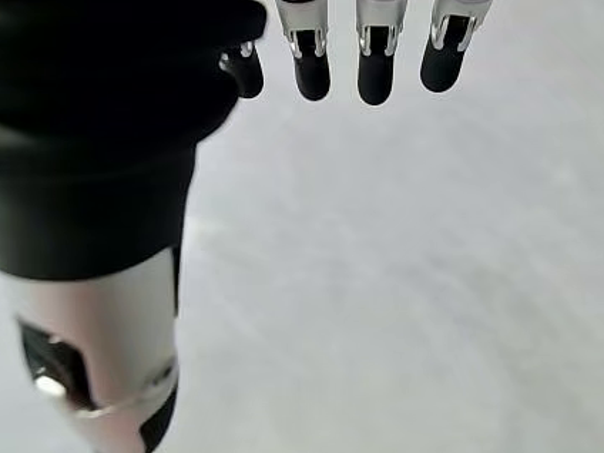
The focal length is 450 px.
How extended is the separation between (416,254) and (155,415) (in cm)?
26.4

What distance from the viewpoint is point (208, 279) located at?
0.30 metres

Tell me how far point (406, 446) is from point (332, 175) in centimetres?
19.1

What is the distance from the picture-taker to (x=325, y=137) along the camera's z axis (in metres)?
0.34

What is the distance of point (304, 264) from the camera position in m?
0.32

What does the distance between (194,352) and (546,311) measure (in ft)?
0.85

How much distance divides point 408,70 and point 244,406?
287mm

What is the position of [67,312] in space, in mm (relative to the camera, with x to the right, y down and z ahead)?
(-33, 12, 68)

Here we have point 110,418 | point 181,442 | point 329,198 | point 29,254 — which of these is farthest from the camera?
point 329,198

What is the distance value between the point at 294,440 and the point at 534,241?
236mm

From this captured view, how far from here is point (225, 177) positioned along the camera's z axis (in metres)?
0.32

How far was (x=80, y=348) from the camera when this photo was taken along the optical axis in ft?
0.23

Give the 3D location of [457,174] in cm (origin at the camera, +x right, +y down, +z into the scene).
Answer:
(12.7, -4.3, 35.5)

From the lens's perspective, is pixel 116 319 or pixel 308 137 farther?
pixel 308 137

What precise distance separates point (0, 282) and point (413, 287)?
261mm

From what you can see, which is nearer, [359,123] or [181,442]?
[181,442]

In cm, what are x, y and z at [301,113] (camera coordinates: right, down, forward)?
(0.0, -8.8, 34.5)

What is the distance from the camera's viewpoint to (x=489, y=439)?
0.31 meters

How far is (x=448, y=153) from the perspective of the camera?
1.175 feet

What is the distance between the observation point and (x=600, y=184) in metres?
0.38

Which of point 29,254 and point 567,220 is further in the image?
point 567,220

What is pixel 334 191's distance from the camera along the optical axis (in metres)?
0.33

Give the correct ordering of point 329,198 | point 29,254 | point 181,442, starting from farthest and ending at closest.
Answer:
1. point 329,198
2. point 181,442
3. point 29,254
